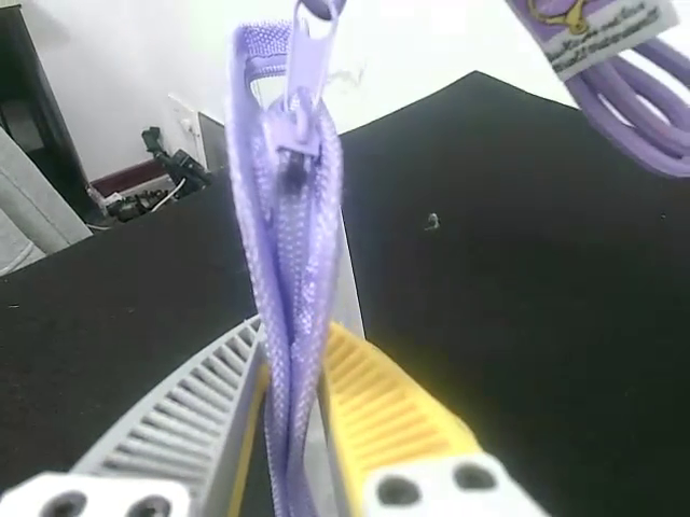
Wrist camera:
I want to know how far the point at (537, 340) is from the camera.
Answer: around 32.4 cm
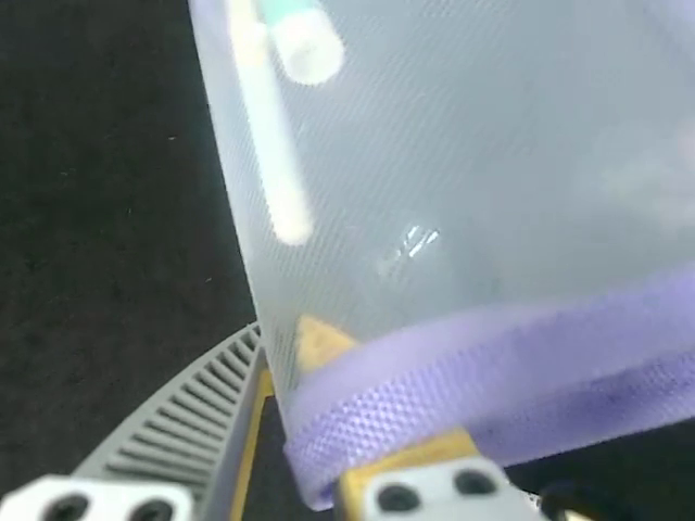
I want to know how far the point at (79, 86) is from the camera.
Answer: around 22.0 cm
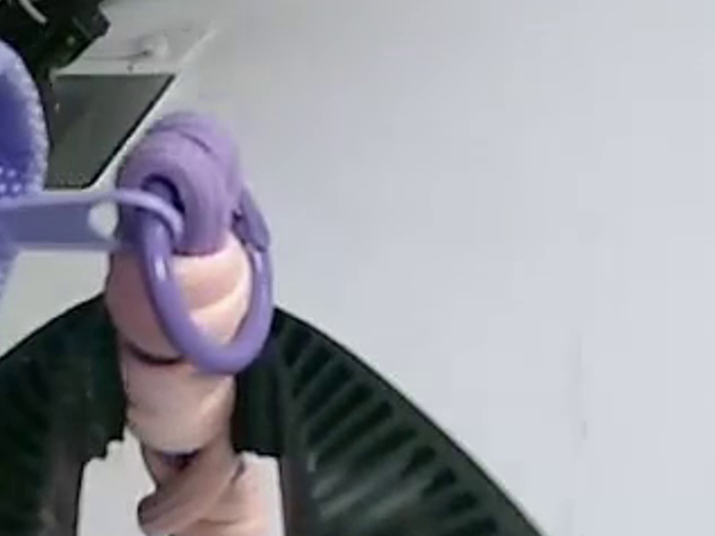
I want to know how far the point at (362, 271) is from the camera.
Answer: around 69.3 cm
